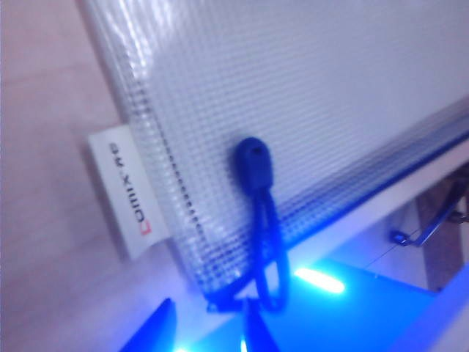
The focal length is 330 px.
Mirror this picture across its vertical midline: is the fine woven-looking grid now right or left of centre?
Left

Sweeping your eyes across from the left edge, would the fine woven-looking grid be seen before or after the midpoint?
After

